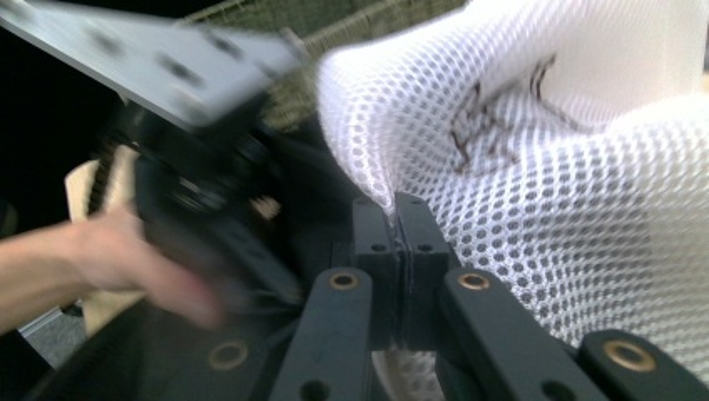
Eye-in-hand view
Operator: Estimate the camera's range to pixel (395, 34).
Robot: The camera is separated from pixel (395, 34) by 37.5 cm.
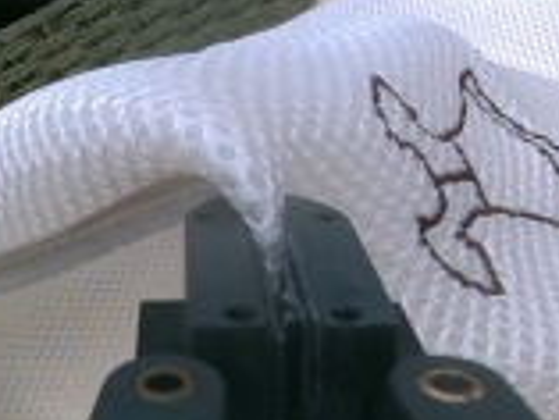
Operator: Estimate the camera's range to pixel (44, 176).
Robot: The camera is separated from pixel (44, 176) by 15.4 cm.
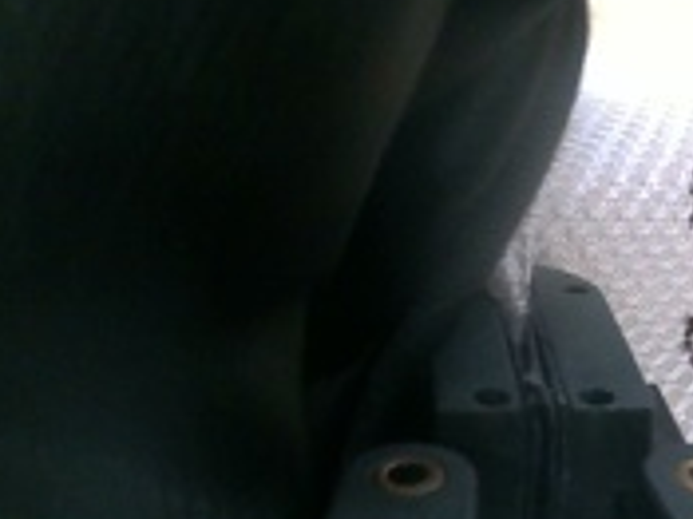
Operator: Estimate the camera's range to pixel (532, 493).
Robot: The camera is separated from pixel (532, 493) by 8.1 cm.
